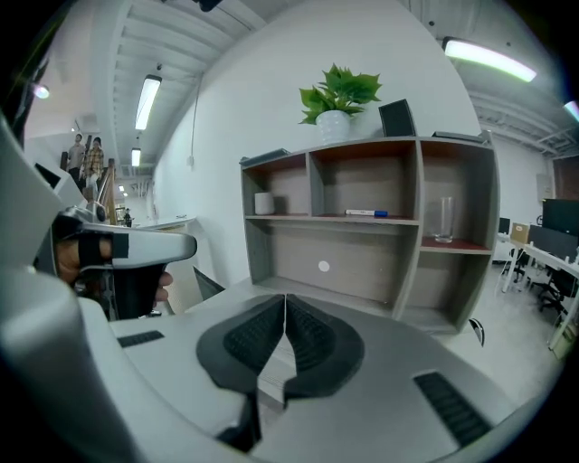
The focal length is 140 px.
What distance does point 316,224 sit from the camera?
0.534m

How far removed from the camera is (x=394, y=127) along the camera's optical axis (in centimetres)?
25.6

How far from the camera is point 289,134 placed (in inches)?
21.36

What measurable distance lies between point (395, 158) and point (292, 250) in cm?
55.5

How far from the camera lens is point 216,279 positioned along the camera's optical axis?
1222mm

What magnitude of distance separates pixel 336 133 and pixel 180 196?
6.368 ft

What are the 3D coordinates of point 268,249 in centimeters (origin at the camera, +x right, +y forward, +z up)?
(-10.3, 70.8, -10.8)

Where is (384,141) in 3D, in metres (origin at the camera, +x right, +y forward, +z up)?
(0.245, 0.268, 0.222)

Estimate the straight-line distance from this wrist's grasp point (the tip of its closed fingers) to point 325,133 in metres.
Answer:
0.427

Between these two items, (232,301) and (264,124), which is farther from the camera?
(264,124)

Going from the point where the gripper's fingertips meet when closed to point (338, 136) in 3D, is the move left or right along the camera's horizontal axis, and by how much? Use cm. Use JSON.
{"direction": "right", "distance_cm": 15.2}

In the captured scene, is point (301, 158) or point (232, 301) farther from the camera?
point (232, 301)

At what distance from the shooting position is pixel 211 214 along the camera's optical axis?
105.3cm

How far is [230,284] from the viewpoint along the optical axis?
3.516 feet

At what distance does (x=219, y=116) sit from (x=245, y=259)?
112.1 centimetres

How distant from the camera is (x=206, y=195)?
1.057 meters

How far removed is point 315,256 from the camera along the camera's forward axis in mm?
581

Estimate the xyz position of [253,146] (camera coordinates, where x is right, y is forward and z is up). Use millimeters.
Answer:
(-187, 675, 452)

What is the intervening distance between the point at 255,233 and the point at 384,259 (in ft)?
1.800

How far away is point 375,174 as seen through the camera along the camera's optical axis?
398 mm

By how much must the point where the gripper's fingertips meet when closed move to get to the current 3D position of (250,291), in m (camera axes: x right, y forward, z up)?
(-0.165, 0.472, -0.235)

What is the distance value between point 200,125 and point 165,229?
1083 millimetres

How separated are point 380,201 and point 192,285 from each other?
136.4 cm

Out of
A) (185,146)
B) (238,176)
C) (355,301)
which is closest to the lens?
(355,301)

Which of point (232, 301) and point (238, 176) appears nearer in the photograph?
point (232, 301)

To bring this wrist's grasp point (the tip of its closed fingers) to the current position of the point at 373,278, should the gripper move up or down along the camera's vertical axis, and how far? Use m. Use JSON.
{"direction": "down", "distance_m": 0.136}

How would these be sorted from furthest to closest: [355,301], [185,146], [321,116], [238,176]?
[185,146]
[238,176]
[355,301]
[321,116]
